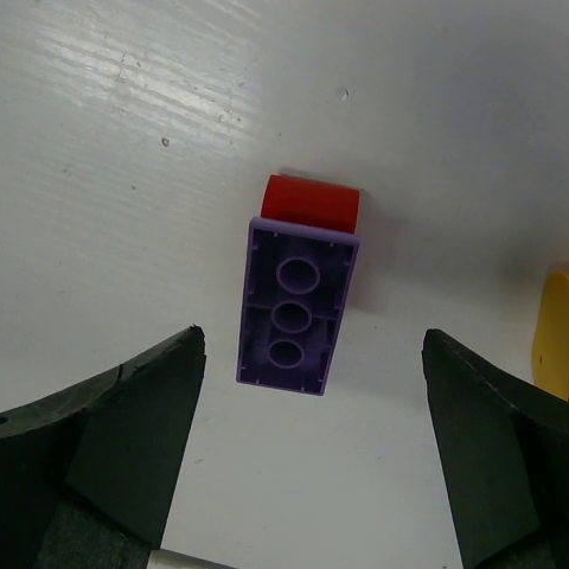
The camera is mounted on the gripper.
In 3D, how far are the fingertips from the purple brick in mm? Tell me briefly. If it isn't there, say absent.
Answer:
Right now, the purple brick is 13 mm from the gripper tips.
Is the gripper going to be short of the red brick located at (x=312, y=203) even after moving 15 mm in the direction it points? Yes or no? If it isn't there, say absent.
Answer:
yes
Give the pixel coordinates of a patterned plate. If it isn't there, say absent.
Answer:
absent
